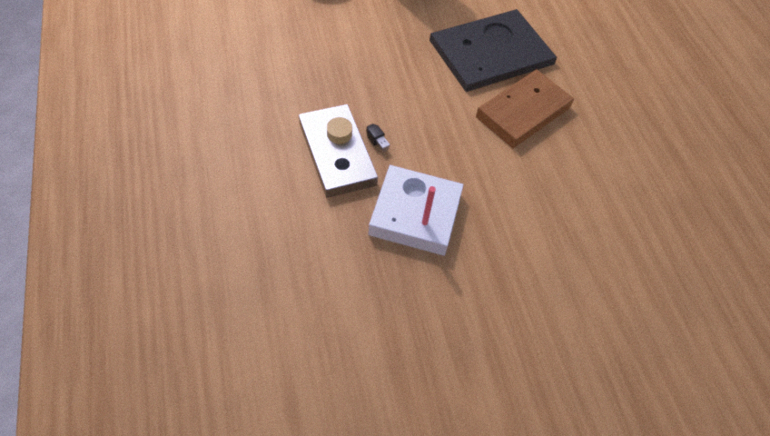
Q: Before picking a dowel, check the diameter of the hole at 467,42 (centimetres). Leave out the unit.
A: 1.0
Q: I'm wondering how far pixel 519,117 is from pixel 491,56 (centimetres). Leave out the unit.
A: 8.8
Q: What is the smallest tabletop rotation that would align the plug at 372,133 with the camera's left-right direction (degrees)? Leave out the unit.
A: 58
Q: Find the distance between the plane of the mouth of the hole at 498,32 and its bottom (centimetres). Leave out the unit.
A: 0.4
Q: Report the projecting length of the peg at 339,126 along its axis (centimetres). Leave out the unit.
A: 1.0
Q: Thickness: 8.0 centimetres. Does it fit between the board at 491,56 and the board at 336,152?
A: yep
